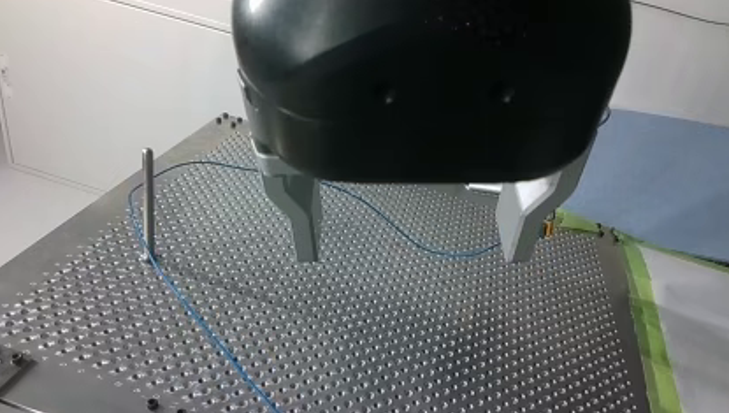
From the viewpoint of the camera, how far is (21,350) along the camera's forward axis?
1.752ft

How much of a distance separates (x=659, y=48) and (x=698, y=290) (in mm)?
578

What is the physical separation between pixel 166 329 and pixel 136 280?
0.305ft

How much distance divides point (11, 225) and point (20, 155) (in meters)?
0.366

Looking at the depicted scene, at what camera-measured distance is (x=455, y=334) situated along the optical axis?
0.685 m

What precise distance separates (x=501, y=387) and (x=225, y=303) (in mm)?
345

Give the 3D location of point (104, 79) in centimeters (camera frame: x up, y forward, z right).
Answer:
(39.4, 169.9, -81.1)

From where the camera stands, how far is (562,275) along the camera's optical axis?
0.857 meters

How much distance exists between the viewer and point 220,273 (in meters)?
0.694

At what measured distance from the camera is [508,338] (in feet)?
2.302

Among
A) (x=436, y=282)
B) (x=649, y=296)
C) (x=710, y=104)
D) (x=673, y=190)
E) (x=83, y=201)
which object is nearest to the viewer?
(x=436, y=282)

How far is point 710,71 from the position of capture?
3.894 feet

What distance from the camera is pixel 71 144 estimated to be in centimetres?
185.8

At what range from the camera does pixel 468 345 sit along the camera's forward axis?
2.207 ft

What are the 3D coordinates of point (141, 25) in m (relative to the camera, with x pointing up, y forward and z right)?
(0.522, 1.576, -0.644)

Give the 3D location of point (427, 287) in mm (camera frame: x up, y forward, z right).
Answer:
(-116, 758, 90)

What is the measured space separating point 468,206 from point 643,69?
0.587 meters

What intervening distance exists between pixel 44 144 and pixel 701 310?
1.990 metres

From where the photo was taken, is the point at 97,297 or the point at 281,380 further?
the point at 97,297

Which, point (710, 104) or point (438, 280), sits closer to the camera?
point (438, 280)

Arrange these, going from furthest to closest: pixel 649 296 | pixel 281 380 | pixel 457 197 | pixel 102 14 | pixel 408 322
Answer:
pixel 102 14 > pixel 457 197 > pixel 649 296 > pixel 408 322 > pixel 281 380

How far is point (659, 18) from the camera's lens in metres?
1.164

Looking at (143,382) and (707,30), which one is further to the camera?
(707,30)
